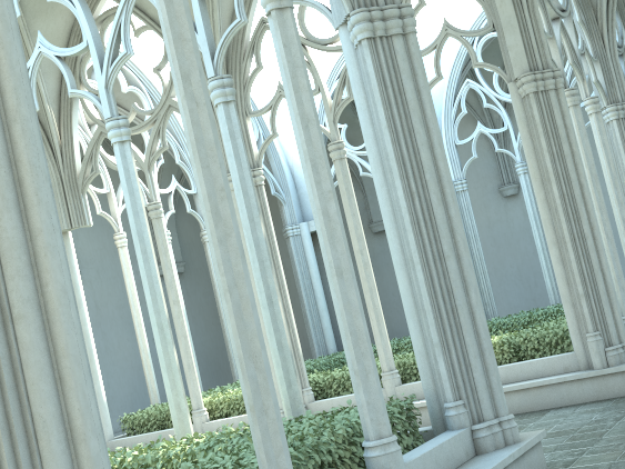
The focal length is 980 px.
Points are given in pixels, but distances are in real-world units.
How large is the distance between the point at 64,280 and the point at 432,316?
14.1 feet

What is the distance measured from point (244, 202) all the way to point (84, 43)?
244cm

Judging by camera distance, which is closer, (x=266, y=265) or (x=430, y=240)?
(x=430, y=240)

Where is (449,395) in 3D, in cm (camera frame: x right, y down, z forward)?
(108, 127, 779)

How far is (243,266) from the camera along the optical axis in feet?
18.3

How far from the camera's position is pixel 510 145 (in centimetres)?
2555

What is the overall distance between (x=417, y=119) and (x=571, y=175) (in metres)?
4.61

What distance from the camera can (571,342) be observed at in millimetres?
12737

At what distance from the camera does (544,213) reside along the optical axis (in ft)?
40.2

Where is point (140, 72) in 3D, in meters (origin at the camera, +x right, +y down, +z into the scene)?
(-3.38, -3.17, 19.46)

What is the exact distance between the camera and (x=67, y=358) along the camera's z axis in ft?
13.0

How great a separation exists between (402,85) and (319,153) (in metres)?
1.66

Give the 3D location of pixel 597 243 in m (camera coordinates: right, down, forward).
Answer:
(3.50, 0.12, 12.01)

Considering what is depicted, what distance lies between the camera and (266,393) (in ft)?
18.1

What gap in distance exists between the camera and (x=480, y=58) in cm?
2154

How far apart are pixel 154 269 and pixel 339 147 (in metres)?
4.79

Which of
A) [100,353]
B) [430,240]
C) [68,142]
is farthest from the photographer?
[100,353]

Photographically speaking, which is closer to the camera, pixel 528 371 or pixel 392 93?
pixel 392 93

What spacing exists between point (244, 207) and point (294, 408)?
73.6 inches

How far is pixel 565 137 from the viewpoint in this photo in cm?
1210

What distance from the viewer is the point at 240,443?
25.8 feet

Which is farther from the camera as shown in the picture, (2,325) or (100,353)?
(100,353)

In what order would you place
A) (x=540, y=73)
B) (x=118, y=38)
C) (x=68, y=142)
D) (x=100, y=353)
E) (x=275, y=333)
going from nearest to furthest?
(x=275, y=333)
(x=118, y=38)
(x=540, y=73)
(x=68, y=142)
(x=100, y=353)
